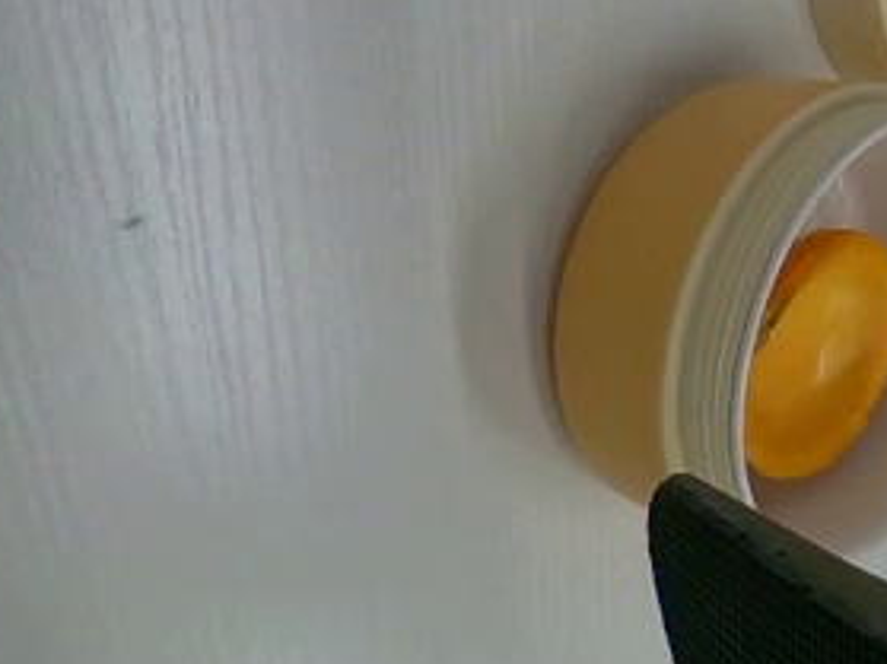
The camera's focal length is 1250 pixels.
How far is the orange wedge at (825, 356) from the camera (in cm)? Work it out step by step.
Physical span: about 6.2 cm
Opposite edges: (790, 477), (862, 233)
Apparent span = sqrt((862 - 790)^2 + (477 - 233)^2) = 254 px
Depth = focal length * physical span / apparent span = 1250 * 6.2 / 254 = 30.5 cm
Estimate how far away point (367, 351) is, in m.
0.273
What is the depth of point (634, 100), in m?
0.297
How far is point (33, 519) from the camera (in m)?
0.240
